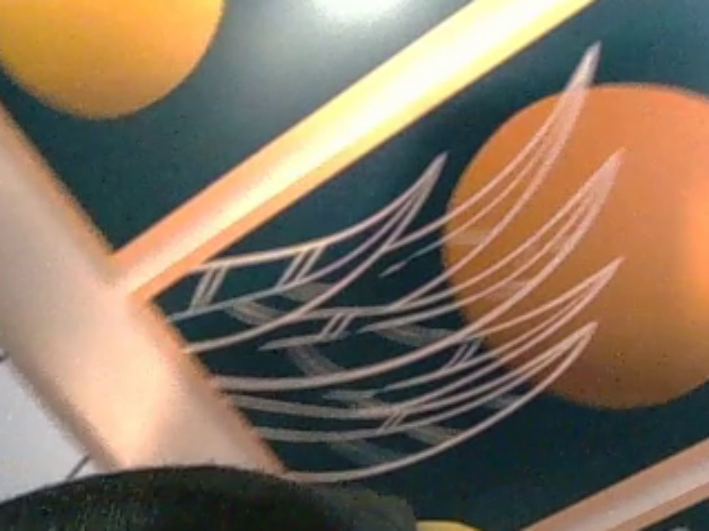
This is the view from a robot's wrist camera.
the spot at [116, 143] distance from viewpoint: 62 cm
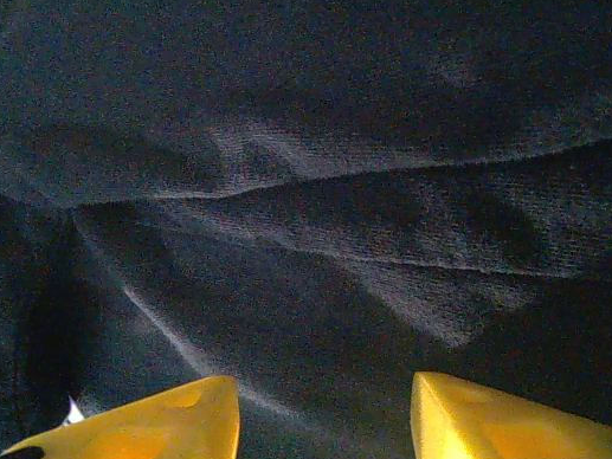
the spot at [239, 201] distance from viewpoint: 10 cm
